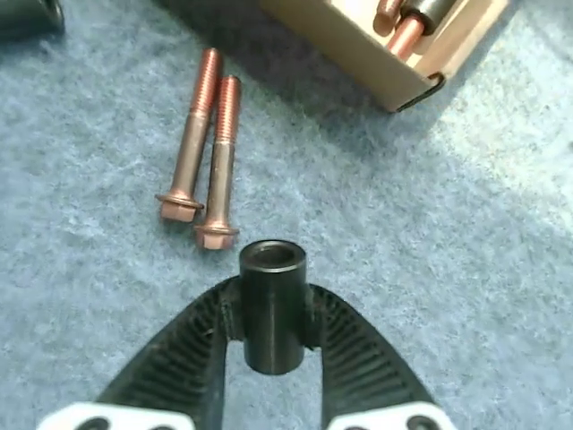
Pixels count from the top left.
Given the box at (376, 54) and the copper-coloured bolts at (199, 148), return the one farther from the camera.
the copper-coloured bolts
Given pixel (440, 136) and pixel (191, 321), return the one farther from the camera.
pixel (440, 136)
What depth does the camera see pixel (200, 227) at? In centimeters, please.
about 17.1 cm
